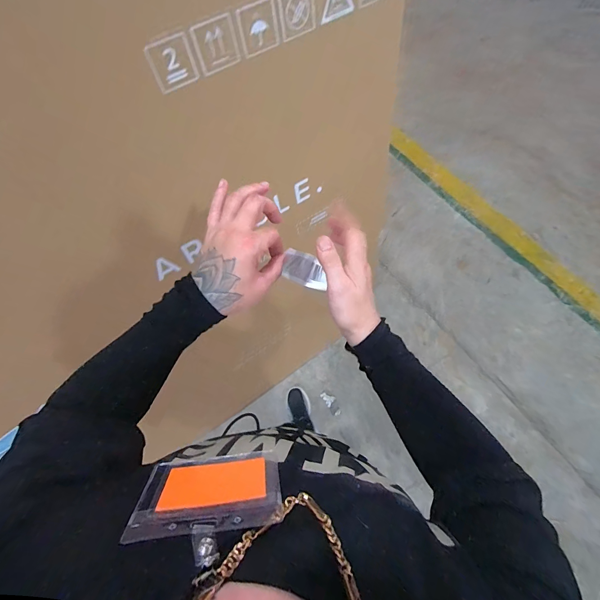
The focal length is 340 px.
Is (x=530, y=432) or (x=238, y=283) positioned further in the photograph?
(x=530, y=432)

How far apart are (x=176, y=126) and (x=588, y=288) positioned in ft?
6.143

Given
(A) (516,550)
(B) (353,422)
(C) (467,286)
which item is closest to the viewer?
(A) (516,550)

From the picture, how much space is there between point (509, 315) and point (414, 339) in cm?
52.7

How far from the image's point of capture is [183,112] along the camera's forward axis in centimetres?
62.3

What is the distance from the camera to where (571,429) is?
1.259 m

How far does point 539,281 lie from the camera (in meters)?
1.630

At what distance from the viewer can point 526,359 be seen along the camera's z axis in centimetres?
143.1

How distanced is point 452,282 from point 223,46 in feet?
4.872

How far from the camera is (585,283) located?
1.590 metres

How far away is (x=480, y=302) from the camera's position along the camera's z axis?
1624 mm

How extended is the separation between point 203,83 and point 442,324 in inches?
53.69

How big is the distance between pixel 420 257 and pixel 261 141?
1.277 m

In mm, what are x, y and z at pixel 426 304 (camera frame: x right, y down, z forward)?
(605, 23, 1608)

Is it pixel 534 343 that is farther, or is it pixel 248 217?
pixel 534 343

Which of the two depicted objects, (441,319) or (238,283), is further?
(441,319)

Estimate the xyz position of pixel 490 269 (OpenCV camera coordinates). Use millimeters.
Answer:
(954, -152, 1681)

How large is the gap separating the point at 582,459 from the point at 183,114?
1646 mm

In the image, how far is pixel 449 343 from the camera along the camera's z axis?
5.088ft

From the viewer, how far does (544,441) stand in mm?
1276

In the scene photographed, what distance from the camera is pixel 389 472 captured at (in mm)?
1347

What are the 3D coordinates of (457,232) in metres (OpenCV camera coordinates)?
(0.845, -0.364, 1.804)

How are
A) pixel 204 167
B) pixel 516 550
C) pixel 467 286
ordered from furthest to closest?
pixel 467 286 > pixel 204 167 > pixel 516 550
